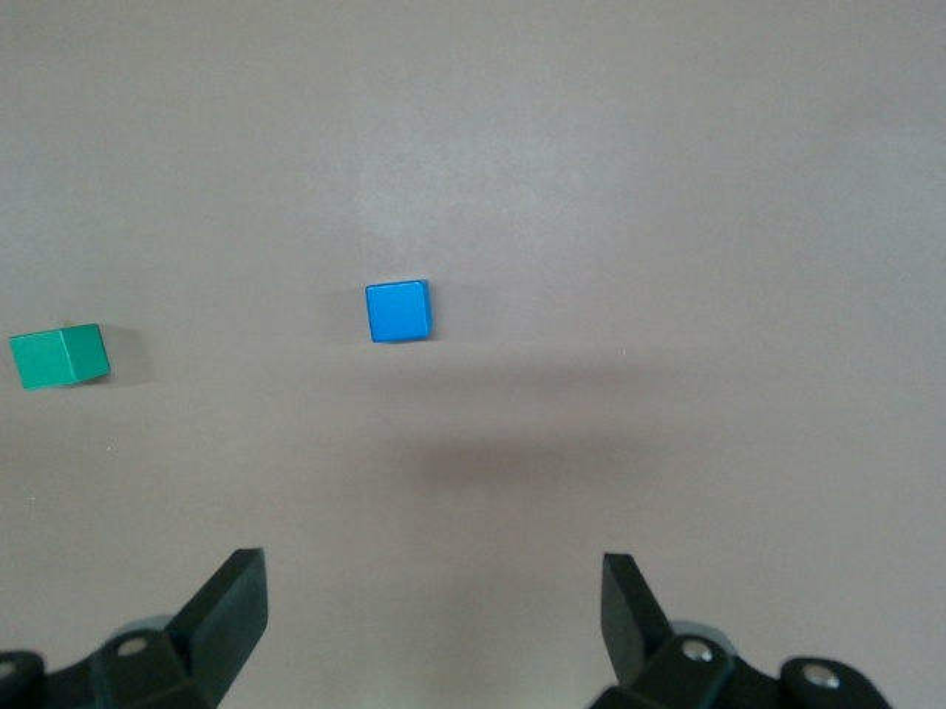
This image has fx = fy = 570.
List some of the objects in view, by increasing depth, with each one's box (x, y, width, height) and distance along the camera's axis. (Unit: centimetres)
- blue cube: [365, 281, 68, 62]; 49.5 cm
- green cube: [10, 323, 101, 67]; 50.5 cm

